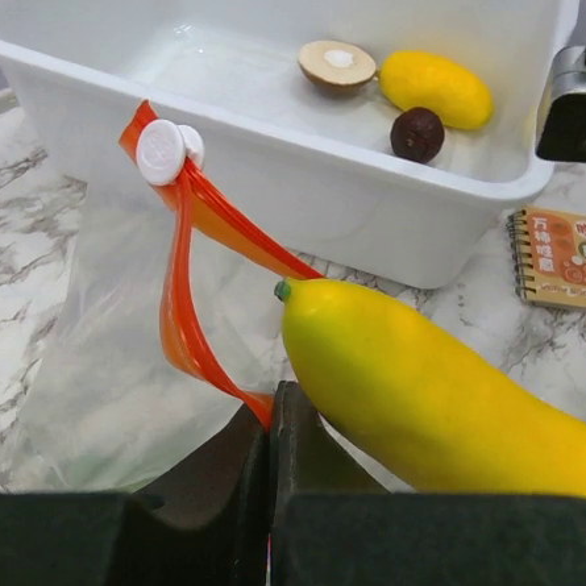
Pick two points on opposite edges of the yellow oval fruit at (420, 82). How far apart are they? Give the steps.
Real size ≈ 11.7 cm
Opposite edges: (381, 69), (493, 108)
Apparent size = sqrt((493 - 381)^2 + (108 - 69)^2) = 119 px
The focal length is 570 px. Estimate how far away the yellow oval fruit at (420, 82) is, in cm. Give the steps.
Distance from the camera = focal length * real size / apparent size = 570 * 11.7 / 119 = 56.0 cm
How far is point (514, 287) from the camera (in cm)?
48.8
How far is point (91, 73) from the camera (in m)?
0.371
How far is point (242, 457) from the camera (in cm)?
9.4
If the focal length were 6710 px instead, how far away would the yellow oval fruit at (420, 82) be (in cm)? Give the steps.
Distance from the camera = focal length * real size / apparent size = 6710 * 11.7 / 119 = 659.7 cm
